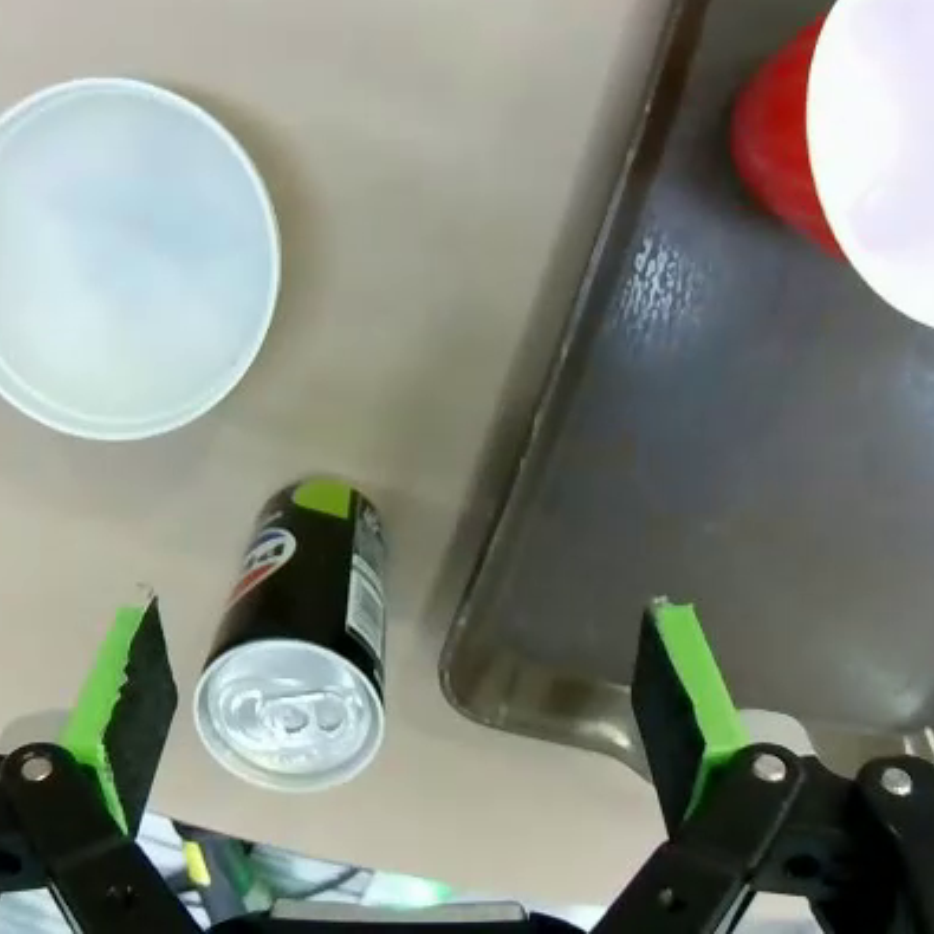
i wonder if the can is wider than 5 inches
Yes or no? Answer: no
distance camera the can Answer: The depth of the can is 8.4 inches.
